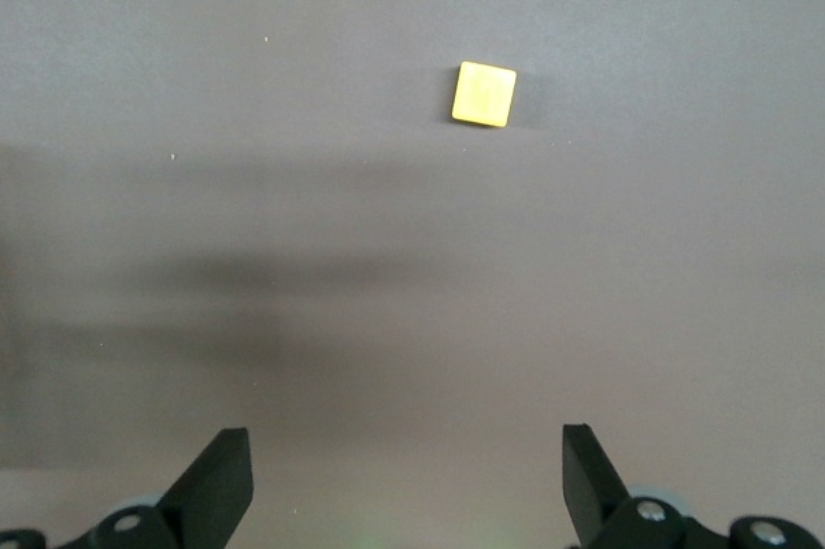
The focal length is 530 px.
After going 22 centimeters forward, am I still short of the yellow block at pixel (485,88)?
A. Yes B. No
A
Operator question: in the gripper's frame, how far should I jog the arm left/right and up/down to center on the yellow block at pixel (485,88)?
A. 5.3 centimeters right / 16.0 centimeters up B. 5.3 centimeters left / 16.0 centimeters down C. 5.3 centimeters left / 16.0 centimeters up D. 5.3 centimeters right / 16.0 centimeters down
A
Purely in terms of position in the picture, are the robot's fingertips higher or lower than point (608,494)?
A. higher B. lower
A
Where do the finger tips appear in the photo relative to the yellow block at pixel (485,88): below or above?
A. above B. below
B
